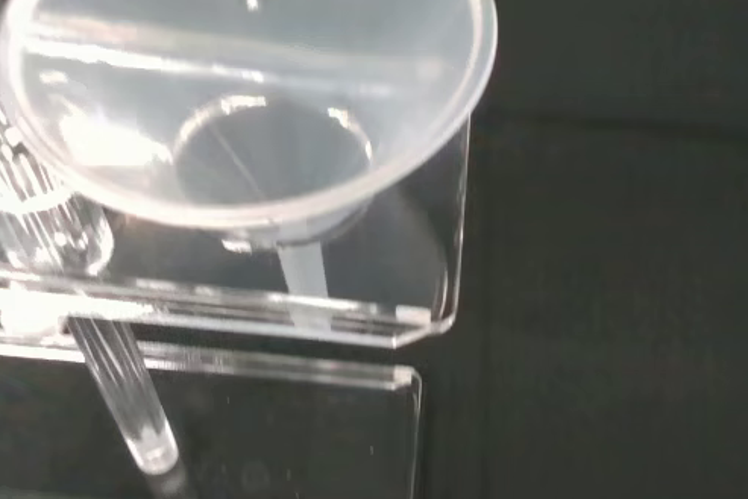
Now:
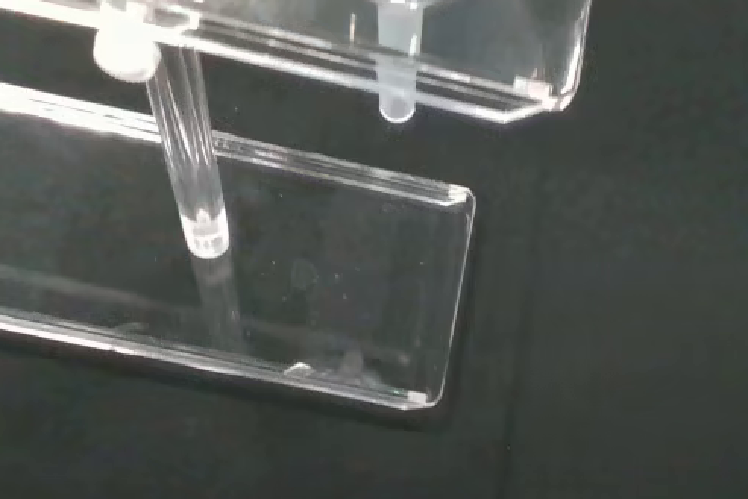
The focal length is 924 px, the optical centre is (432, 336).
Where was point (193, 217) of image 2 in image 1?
[138, 437]
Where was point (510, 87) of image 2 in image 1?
[393, 316]
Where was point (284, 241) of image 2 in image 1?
[234, 444]
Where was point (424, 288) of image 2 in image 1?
[377, 474]
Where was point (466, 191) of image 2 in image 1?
[411, 372]
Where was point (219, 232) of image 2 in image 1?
[166, 446]
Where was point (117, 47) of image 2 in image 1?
[29, 313]
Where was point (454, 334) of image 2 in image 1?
out of view
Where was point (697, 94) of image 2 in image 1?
[621, 252]
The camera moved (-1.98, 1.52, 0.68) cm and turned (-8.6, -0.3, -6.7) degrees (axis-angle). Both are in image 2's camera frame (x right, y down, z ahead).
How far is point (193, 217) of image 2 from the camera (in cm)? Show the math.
Same point in image 1: (138, 437)
Lens distortion: small
Corrected for the turn = (138, 437) rotated by (8.6, 0.3, 6.7) degrees = (142, 264)
Disparity in x = 142 - 193 = -51 px
Pixels from centre = 142 - 432 = -290 px
Depth = (focal length * move right - pixels from centre * move ahead) / disparity = (924 * (-1.98) - (-290) * 0.68) / (-51) = (-1829.52 - (-197.2)) / (-51) = -1632.32 / (-51) = 32.0 cm
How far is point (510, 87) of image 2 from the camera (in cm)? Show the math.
Same point in image 1: (393, 316)
Lens distortion: small
Corrected for the turn = (393, 316) rotated by (8.6, 0.3, 6.7) degrees = (408, 172)
Disparity in x = 408 - 510 = -102 px
Pixels from centre = 408 - 432 = -24 px
Depth = (focal length * move right - pixels from centre * move ahead) / disparity = (924 * (-1.98) - (-24) * 0.68) / (-102) = (-1829.52 - (-16.32)) / (-102) = -1813.2 / (-102) = 17.8 cm
